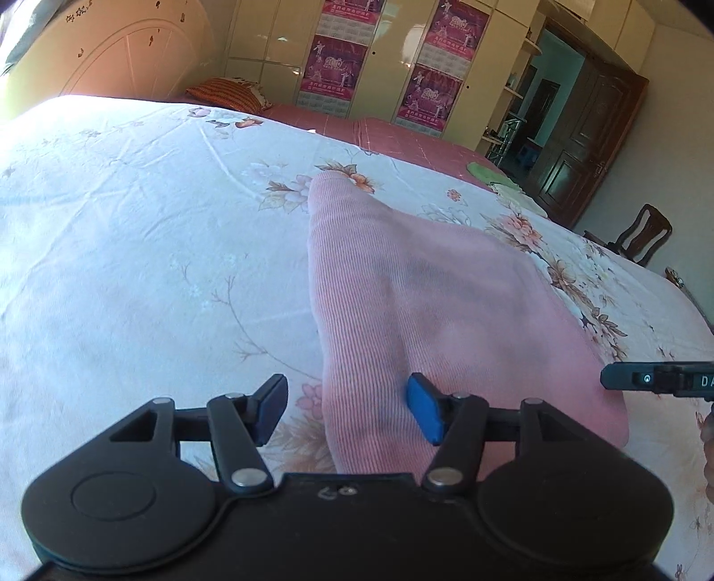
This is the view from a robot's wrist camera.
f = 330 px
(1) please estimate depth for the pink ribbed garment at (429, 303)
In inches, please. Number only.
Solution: 8.1
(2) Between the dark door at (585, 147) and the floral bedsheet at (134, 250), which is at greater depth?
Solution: dark door
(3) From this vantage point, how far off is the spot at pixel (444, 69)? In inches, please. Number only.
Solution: 76.4
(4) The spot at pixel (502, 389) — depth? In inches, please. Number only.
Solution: 6.8
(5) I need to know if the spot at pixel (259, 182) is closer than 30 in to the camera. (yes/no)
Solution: yes
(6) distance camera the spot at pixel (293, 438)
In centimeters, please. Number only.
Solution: 16.2
